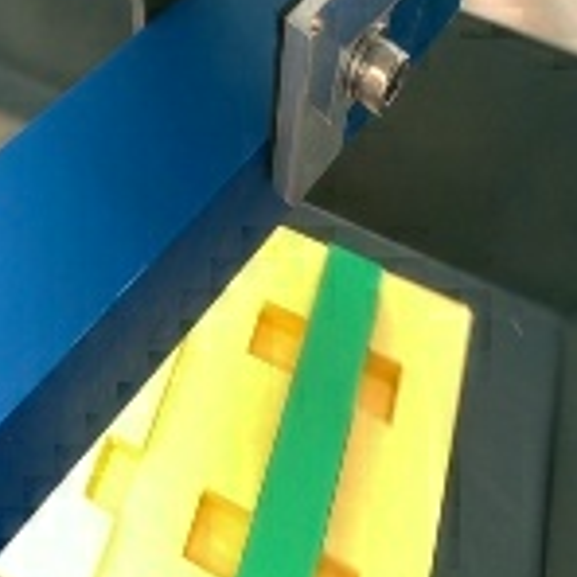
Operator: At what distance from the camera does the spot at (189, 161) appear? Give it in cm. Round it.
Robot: About 13 centimetres
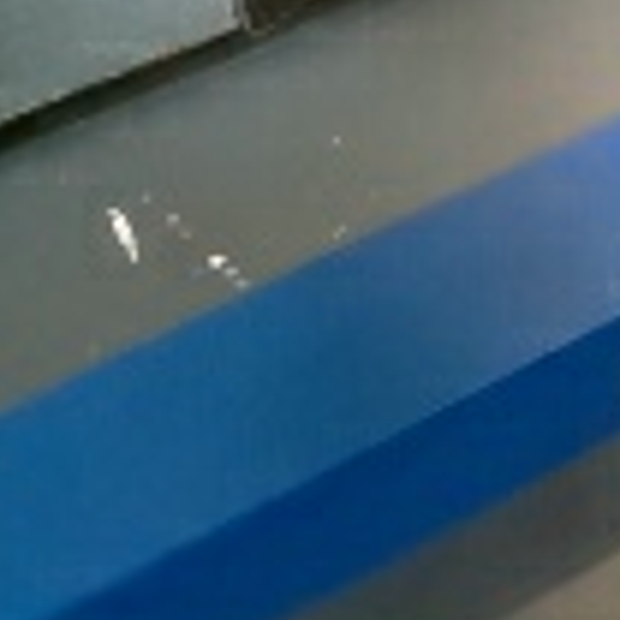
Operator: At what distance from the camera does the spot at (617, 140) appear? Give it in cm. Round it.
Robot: About 20 centimetres
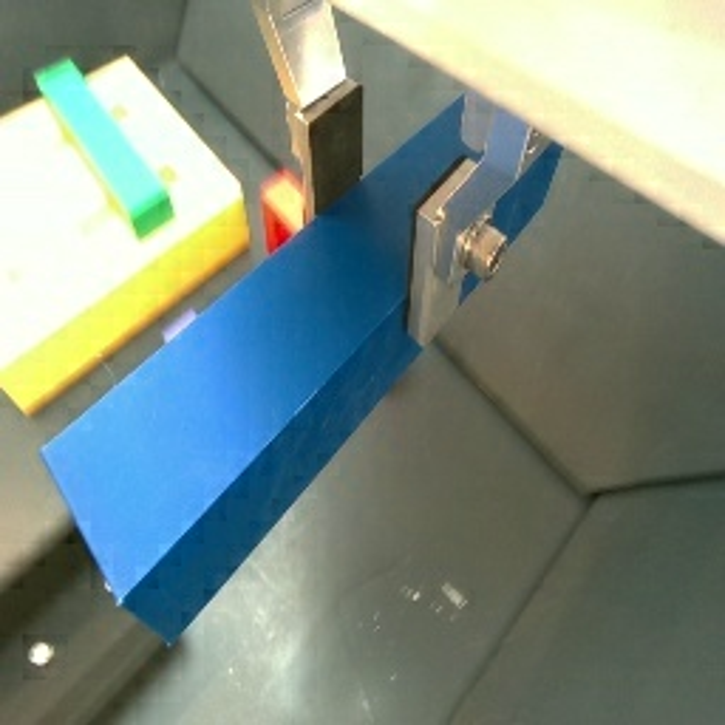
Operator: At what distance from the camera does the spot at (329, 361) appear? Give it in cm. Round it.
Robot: About 11 centimetres
